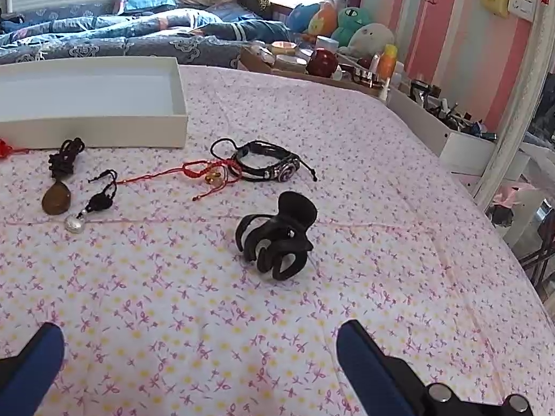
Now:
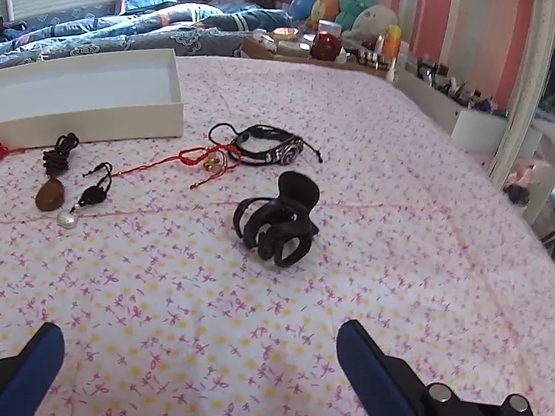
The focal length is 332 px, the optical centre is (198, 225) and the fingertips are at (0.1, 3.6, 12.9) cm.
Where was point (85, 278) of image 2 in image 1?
[94, 283]
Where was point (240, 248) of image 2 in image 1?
[240, 261]
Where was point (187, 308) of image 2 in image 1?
[192, 316]
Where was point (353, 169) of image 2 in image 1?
[346, 188]
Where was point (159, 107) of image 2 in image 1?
[165, 118]
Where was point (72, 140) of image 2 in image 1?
[78, 145]
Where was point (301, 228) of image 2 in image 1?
[298, 245]
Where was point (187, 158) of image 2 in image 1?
[190, 171]
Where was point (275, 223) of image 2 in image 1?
[275, 240]
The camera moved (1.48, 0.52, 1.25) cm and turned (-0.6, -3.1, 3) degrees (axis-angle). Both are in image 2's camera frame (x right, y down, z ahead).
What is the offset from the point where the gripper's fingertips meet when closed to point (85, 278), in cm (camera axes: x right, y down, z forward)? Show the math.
Match in image 1: (94, 283)
Lens distortion: small
Without the rotation = (94, 283) rotated by (0.6, 3.1, -3) degrees = (117, 283)
Disparity in x = 117 − 85 = 32 px
Pixels from centre = 117 − 198 = -81 px
Depth = (focal length × move right − pixels from centre × move ahead) / disparity = (332 × 1.48 − (-81) × 1.25) / 32 = (491.36 − (-101.25)) / 32 = 592.61 / 32 = 18.5 cm
Right of the camera ≈ -6.6 cm
Down from the camera ≈ 3.1 cm
From the fingertips = (right, down, depth) − fingertips = (-6.6, 3.1, 18.5) − (0.1, 3.6, 12.9) = (-6.7, -0.5, 5.6) cm
If I closed now, would that point be between the fingertips? no
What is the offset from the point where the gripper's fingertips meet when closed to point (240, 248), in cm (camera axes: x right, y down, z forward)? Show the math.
Match in image 1: (240, 261)
Lens distortion: small
Without the rotation = (240, 261) rotated by (0.6, 3.1, -3) degrees = (260, 255)
Disparity in x = 260 − 240 = 20 px
Pixels from centre = 260 − 198 = 62 px
Depth = (focal length × move right − pixels from centre × move ahead) / disparity = (332 × 1.48 − 62 × 1.25) / 20 = (491.36 − 77.5) / 20 = 413.86 / 20 = 20.7 cm
Right of the camera = (x − centre x) × depth / focal length = (240 − 198) × 20.7 / 332 = 2.6 cm
Down from the camera = (y − centre y) × depth / focal length = (248 − 225) × 20.7 / 332 = 1.4 cm
From the fingertips = (right, down, depth) − fingertips = (2.6, 1.4, 20.7) − (0.1, 3.6, 12.9) = (2.5, -2.2, 7.8) cm
If I closed now, would that point be between the fingertips? no
